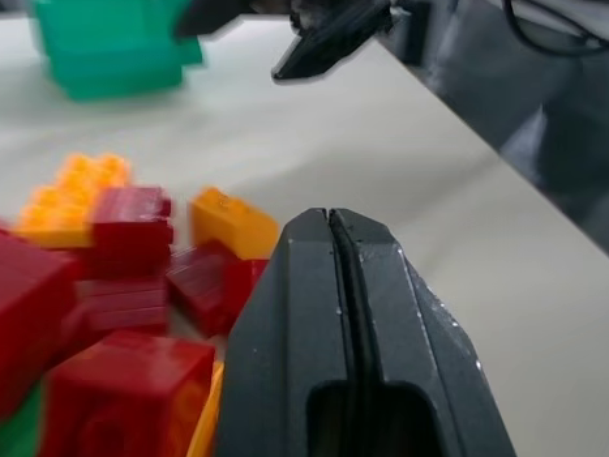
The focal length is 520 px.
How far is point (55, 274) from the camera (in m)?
0.155
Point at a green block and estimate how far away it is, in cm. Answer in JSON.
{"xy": [5, 447], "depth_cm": 13.5}
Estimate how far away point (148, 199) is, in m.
0.234
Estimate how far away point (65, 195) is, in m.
0.240
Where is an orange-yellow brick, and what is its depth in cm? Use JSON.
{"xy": [226, 218], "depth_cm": 23.4}
